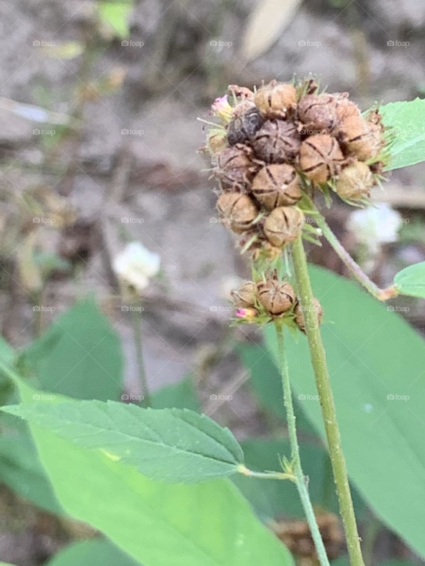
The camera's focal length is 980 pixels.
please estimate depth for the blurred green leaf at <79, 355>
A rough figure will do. roughly 6 in
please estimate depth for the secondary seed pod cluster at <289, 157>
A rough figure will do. roughly 3 in
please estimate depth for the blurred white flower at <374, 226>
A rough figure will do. roughly 7 in
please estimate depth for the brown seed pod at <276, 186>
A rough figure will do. roughly 3 in
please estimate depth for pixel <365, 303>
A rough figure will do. roughly 5 in
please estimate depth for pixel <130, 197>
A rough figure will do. roughly 9 in
